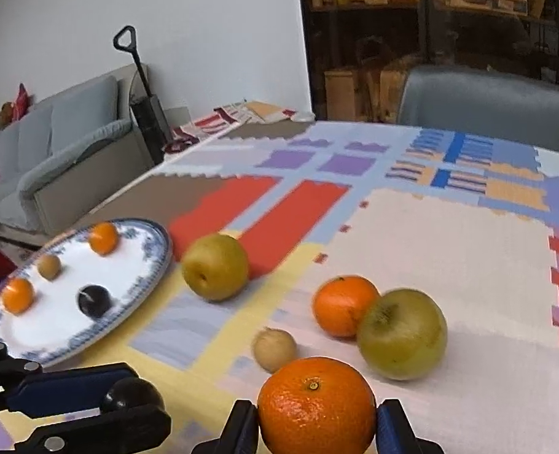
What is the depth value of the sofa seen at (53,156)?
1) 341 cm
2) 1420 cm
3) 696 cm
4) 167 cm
4)
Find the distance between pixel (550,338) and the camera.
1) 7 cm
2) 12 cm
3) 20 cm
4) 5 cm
3)
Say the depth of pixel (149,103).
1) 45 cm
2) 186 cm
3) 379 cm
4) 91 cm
2)
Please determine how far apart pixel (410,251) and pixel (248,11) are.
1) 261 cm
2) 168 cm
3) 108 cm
2)
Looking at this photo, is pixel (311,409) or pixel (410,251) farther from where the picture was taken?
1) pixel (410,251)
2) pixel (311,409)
1)
